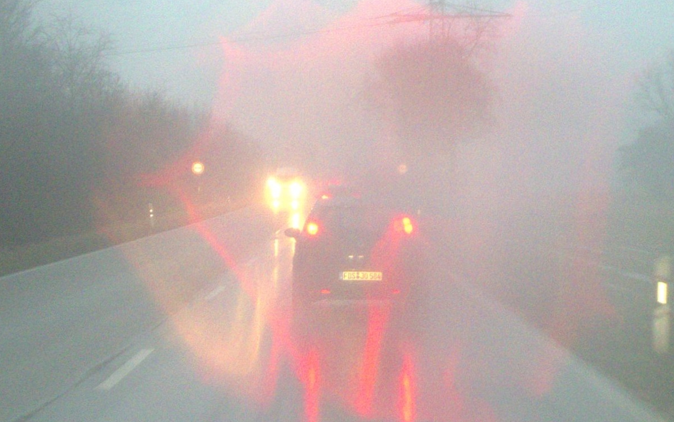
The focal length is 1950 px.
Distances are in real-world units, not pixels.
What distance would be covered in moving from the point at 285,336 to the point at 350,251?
4.03ft

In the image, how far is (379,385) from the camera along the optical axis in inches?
889

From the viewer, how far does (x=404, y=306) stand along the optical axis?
22587mm

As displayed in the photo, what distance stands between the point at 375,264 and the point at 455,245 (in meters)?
0.96

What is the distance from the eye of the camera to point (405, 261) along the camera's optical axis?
74.1 feet

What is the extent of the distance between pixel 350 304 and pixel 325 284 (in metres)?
0.38

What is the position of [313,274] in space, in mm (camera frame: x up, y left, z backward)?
(-726, 267, -22590)

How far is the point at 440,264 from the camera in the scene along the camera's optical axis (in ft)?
74.0

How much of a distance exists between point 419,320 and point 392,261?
0.74 metres

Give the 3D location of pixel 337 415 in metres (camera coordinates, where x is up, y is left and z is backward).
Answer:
(-2.36, -0.01, -22.70)

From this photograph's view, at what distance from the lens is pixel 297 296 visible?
22.7 metres

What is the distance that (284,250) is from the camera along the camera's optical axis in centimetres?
2257

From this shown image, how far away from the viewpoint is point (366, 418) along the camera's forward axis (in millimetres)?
22585

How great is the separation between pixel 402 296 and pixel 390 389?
1.07 m

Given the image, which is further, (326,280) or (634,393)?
(326,280)

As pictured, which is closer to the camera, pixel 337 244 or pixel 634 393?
pixel 634 393

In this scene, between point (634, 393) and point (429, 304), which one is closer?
point (634, 393)

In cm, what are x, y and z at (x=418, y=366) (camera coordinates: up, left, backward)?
(-179, -95, -2264)

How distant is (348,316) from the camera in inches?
890

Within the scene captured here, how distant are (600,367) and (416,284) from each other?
17.6 ft

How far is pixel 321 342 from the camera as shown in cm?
2248
